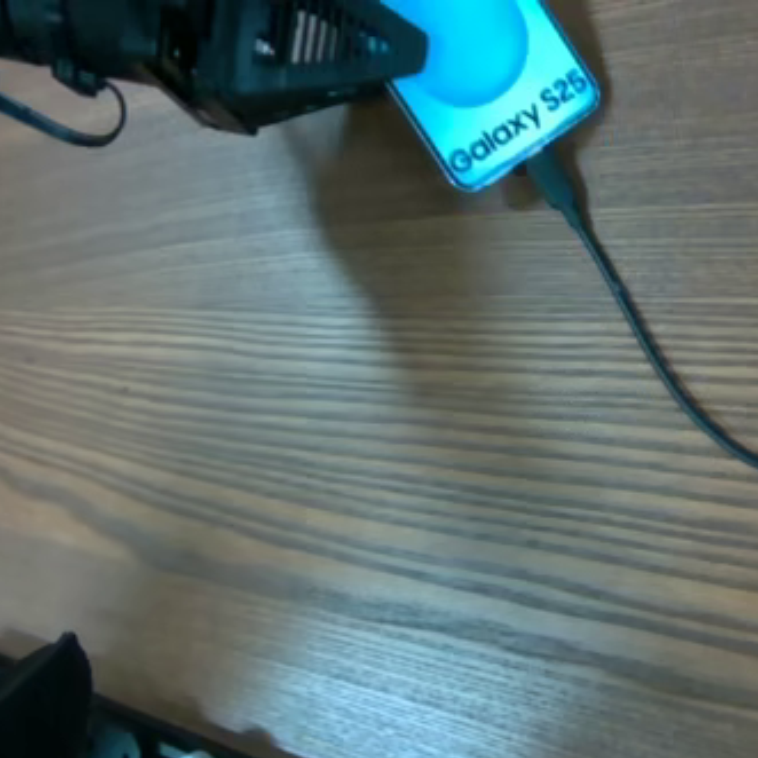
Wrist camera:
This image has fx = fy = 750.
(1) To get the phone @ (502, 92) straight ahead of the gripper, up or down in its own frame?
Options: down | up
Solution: up
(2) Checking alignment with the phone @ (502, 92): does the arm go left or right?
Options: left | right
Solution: right
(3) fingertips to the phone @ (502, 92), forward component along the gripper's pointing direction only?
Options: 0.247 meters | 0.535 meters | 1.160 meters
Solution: 0.247 meters
